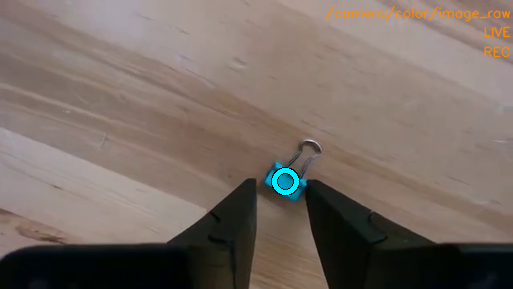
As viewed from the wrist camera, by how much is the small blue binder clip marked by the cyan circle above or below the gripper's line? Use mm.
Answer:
up: 7 millimetres
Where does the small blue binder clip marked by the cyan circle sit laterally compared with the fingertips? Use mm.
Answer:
left: 1 millimetre
